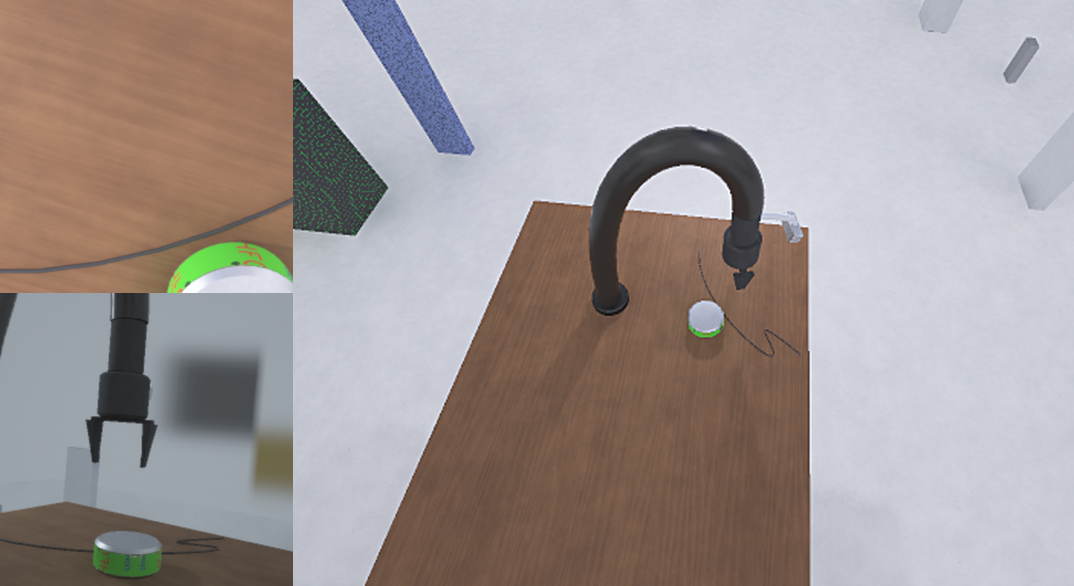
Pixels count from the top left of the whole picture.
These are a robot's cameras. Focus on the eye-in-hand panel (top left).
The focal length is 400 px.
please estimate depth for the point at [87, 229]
25.6 centimeters.
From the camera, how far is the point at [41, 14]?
21.8 centimeters.
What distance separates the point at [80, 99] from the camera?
23.2 centimeters.
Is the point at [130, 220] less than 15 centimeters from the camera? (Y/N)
N.
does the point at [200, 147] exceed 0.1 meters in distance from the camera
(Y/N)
Y.
